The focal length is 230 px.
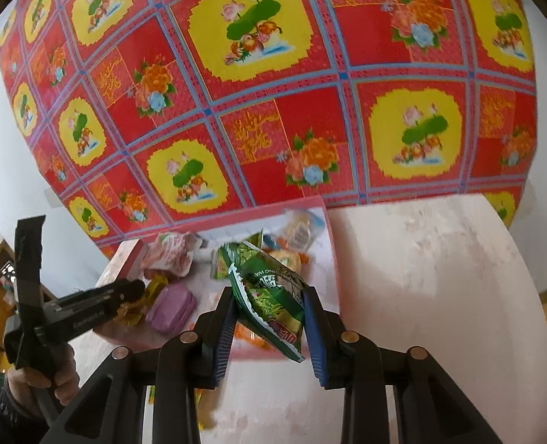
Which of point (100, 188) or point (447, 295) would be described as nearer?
point (447, 295)

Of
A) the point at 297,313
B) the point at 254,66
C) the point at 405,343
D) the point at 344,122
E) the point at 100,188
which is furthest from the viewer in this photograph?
the point at 100,188

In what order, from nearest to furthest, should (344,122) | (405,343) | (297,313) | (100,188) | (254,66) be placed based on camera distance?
1. (297,313)
2. (405,343)
3. (254,66)
4. (344,122)
5. (100,188)

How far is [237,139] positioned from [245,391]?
0.822 feet

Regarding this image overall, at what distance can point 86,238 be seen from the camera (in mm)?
458

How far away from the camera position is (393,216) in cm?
24.1

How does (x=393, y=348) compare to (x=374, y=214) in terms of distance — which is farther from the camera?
(x=374, y=214)

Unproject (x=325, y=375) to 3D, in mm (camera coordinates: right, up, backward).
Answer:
(17, -50, -62)

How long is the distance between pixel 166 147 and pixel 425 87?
0.308m

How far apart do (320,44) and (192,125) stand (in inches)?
6.54

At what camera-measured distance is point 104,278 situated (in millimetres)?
323

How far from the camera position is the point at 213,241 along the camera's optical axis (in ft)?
0.992

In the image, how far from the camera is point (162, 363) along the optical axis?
0.058 meters

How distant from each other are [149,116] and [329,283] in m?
0.279

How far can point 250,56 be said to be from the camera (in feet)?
0.606

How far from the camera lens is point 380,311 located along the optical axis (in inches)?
6.55

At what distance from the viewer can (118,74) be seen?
19.4 cm

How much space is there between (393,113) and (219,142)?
0.196 m

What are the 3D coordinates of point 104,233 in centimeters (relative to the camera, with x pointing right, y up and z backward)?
(-36.2, -1.9, -40.2)

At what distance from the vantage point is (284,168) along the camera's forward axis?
267mm

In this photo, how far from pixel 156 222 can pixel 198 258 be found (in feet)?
0.478

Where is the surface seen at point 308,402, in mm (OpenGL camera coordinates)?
(26, -129, -128)
